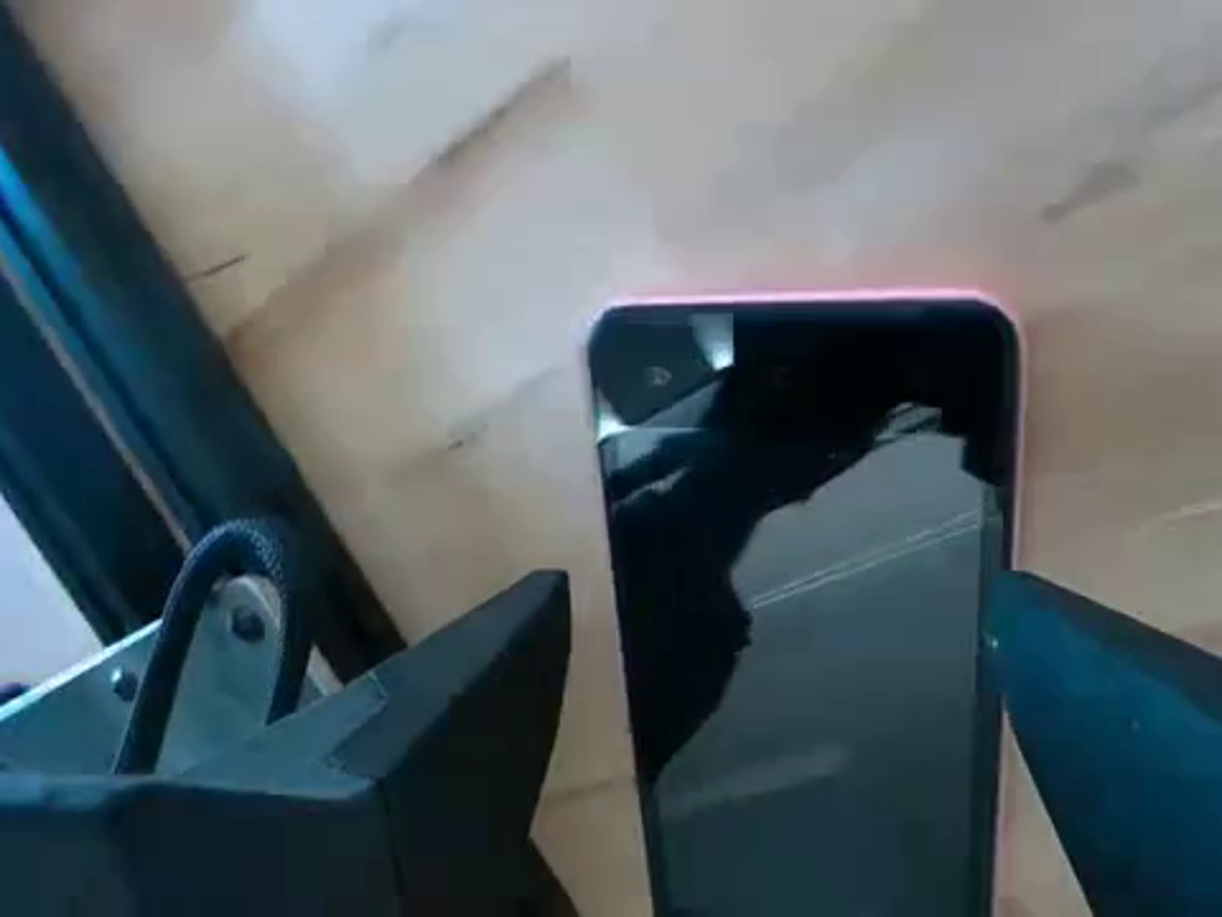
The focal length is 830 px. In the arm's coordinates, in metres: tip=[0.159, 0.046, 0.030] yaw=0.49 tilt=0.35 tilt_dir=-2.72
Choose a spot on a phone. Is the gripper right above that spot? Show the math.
Phone: pixel (800, 533)
Where the gripper would land: (816, 536)
Error right in the picture ≈ -0.003 m
Error up in the picture ≈ -0.001 m
Picture right, in the arm's axes = (cos(yaw), sin(yaw)) = (cos(0.49), sin(0.49)) = (0.882, 0.471)
Picture up, in the arm's axes = (-sin(yaw), cos(yaw)) = (-0.471, 0.882)
Move = error right · picture right + error up · picture up = -0.003 · (0.882, 0.471) + (-0.001) · (-0.471, 0.882) = (-0.002, -0.002) m
Goal = tip + move = (0.159, 0.046) + (-0.002, -0.002) = (0.157, 0.044) m
Length of the move = √((-0.002)² + (-0.002)²) = 0.003 m
Lined up (within 0.02 m)? 0.003 < 0.02, so yes
